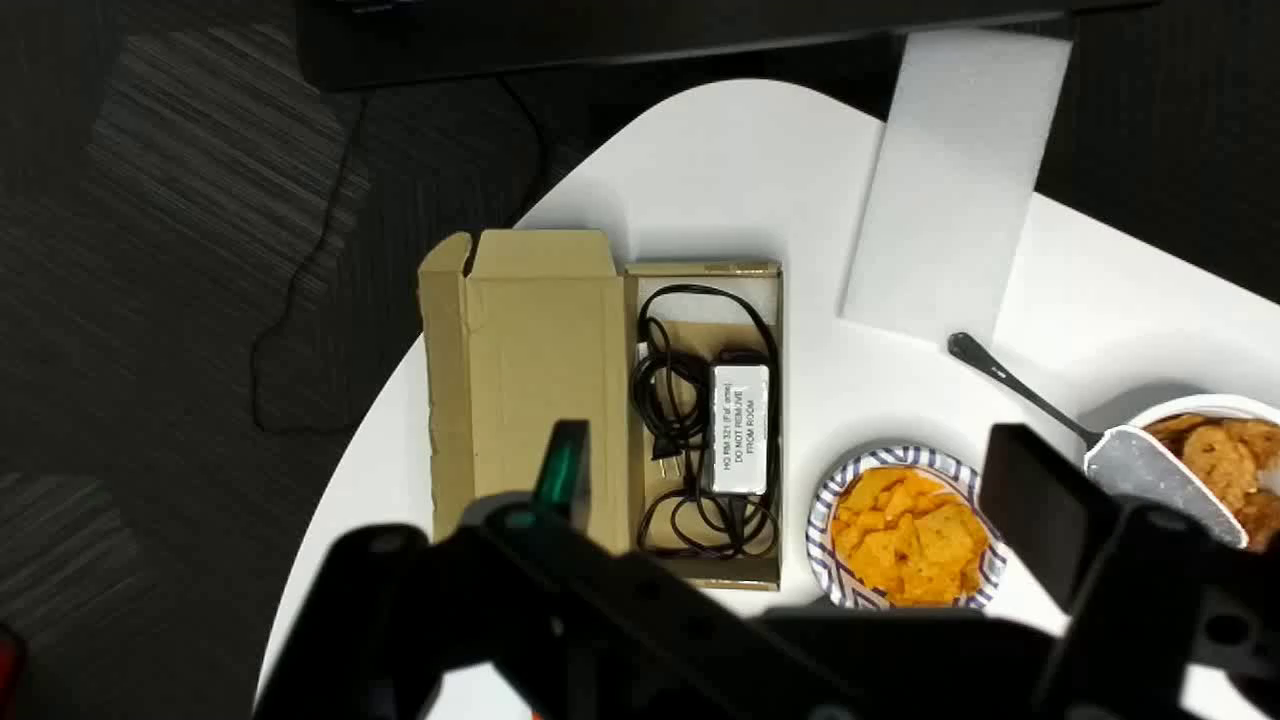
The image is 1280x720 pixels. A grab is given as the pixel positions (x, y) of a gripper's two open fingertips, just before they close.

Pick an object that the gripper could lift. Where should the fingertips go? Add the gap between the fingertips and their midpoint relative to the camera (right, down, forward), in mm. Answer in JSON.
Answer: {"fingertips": [[737, 550], [745, 593]], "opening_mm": 39, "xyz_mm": [83, 178, 628]}

